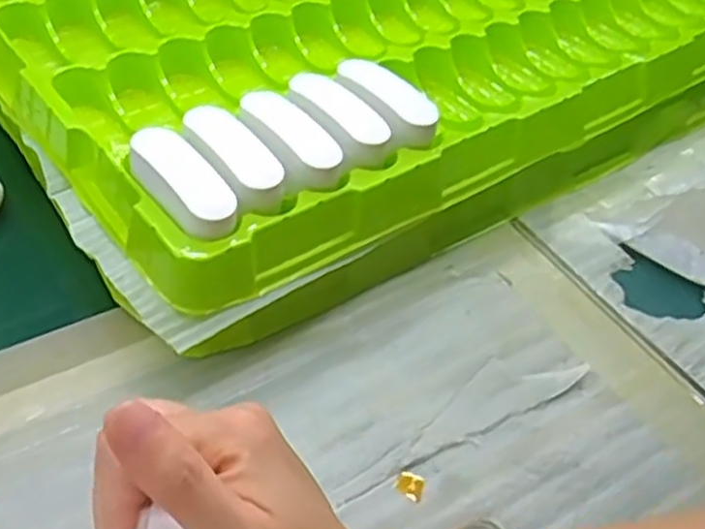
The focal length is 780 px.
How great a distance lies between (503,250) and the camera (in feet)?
1.442

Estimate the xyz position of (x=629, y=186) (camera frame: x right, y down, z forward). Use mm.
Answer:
(172, -49, 504)

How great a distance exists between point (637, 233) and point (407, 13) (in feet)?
0.674

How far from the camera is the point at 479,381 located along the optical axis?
0.376m

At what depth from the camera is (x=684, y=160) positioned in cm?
52.6

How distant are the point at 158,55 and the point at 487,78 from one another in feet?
0.664

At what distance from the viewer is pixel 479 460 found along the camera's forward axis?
0.349 metres

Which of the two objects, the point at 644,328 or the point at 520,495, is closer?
the point at 520,495

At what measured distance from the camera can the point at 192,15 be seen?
0.487m

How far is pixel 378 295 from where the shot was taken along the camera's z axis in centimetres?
40.1

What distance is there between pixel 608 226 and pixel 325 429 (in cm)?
22.0

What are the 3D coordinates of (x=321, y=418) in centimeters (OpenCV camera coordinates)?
(-1.5, 6.8, 34.9)

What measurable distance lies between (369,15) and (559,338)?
0.242 m

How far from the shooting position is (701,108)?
0.562 meters

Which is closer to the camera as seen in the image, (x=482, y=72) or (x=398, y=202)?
(x=398, y=202)

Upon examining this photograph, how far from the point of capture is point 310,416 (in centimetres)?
34.9

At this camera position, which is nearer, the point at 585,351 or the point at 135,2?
the point at 585,351

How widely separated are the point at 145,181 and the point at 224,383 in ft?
0.320

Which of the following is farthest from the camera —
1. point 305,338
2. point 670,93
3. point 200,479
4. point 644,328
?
point 670,93

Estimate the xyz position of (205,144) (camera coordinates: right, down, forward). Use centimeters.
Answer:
(-6.6, -5.4, 34.3)

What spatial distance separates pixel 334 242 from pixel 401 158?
57mm

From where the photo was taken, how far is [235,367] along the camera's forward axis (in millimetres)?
358

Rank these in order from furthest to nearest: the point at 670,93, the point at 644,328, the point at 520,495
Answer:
the point at 670,93 > the point at 644,328 > the point at 520,495
